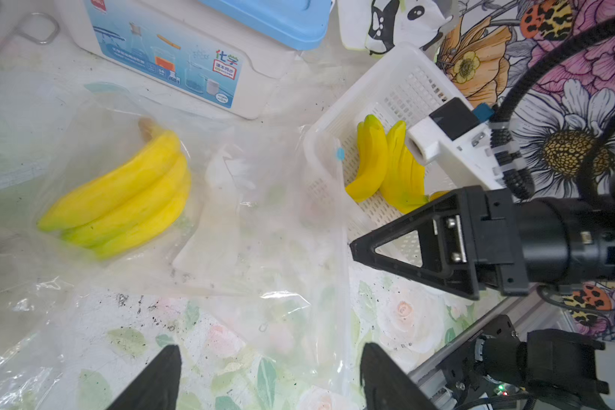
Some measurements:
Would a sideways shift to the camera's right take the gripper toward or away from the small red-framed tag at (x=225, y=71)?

away from

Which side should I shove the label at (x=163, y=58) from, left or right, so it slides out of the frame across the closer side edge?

right

